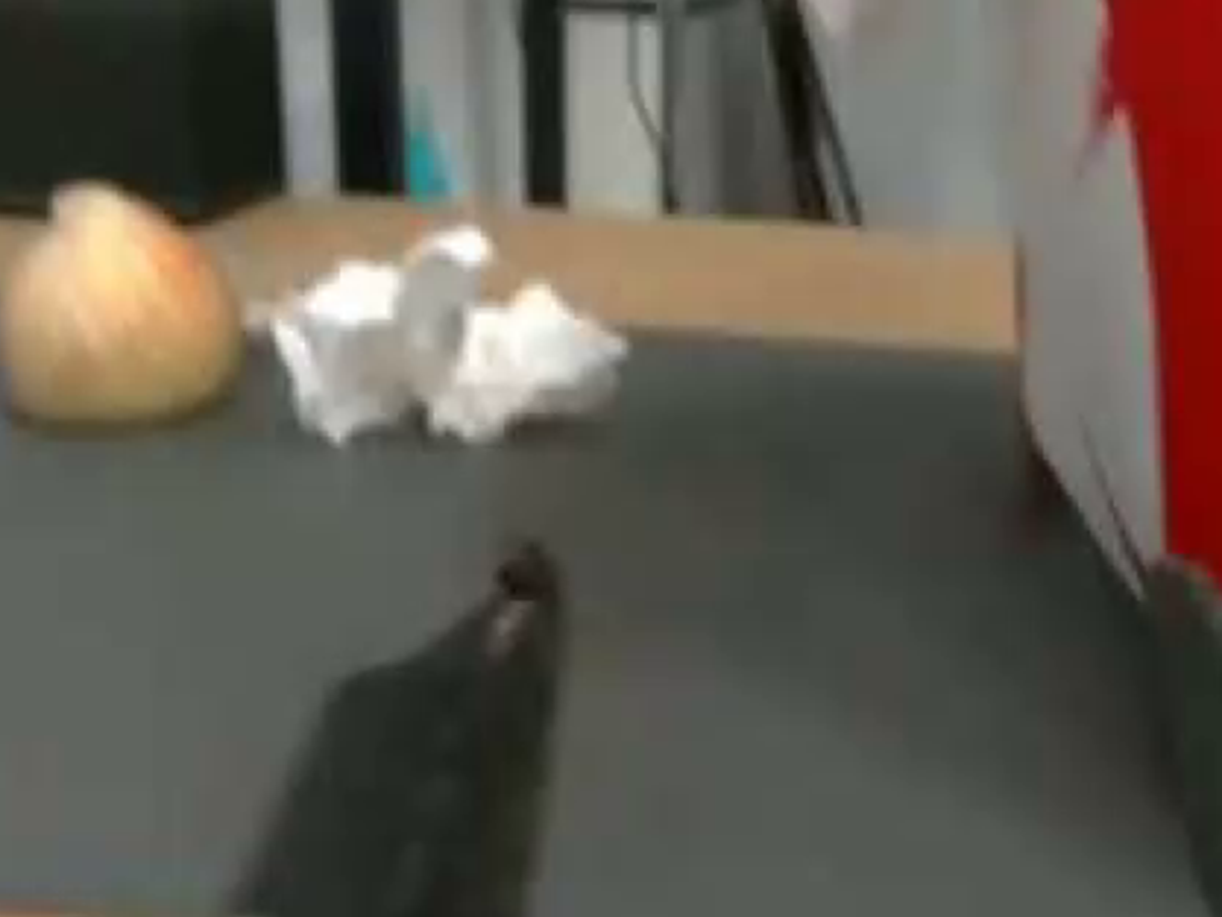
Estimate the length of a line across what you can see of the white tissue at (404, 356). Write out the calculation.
True span ~ 9.4 cm
Edge pixels: (290, 392), (570, 306)
Span in pixels = sqrt((570 - 290)**2 + (392 - 306)**2) = 293 px
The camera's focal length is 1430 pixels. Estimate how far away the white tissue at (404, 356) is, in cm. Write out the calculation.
Depth = focal length * true span / span in pixels = 1430 * 9.4 / 293 = 45.9 cm
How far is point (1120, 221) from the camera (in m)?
0.29
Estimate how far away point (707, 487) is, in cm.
45.6
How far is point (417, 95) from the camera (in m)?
1.27
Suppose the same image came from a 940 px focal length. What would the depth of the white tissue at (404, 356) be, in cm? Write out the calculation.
Depth = focal length * true span / span in pixels = 940 * 9.4 / 293 = 30.2 cm
